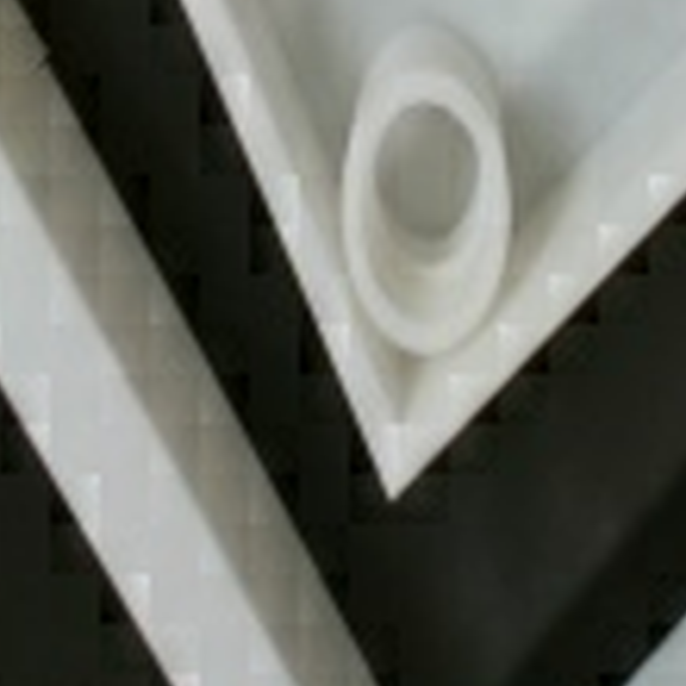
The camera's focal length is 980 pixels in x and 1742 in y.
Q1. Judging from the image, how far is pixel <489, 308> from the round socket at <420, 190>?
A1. Approx. 2.9 cm.

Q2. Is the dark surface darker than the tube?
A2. Yes, the surface is almost black while the tube is white.

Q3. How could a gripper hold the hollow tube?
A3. Pinch its outer wall gently

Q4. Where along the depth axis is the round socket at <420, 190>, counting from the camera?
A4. Approx. 21.6 cm.

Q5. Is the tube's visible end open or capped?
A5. Open

